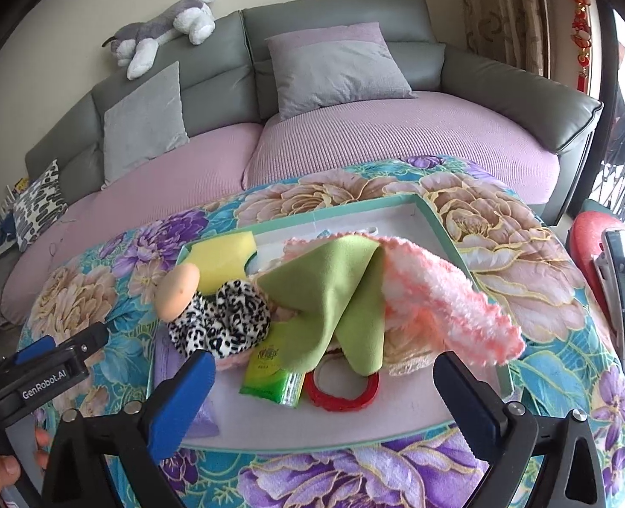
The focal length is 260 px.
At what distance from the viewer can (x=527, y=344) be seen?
15.3 centimetres

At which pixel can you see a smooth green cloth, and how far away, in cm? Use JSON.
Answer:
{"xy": [338, 298], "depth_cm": 14.9}

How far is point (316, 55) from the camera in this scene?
0.632m

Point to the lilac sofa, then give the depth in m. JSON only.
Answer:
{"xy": [402, 144], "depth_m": 0.456}

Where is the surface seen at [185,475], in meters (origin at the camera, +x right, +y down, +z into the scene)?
(-0.112, 0.185, 0.144)

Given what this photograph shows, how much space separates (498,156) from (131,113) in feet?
3.745

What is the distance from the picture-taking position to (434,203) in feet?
0.992

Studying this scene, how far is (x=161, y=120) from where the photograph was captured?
713 millimetres

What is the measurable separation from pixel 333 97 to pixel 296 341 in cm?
70.7

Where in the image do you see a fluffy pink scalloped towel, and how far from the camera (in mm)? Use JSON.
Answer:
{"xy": [445, 298], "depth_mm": 111}

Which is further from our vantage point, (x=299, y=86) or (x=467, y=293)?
(x=299, y=86)

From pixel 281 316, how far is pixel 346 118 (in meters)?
0.539

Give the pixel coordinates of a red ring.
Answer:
(343, 394)

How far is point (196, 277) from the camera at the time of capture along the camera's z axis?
18.5cm

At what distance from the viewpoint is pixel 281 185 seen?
0.409 m

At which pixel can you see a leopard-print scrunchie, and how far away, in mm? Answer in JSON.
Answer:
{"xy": [221, 319], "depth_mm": 201}

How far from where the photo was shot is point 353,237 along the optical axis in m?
0.146

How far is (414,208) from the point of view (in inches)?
11.26

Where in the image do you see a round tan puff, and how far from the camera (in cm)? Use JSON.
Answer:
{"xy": [180, 289], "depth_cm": 17.3}

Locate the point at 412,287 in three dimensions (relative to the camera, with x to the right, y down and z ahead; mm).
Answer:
(49, 16, 121)

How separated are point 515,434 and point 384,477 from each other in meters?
0.135

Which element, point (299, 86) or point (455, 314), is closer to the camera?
point (455, 314)

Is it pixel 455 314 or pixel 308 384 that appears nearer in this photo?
pixel 455 314
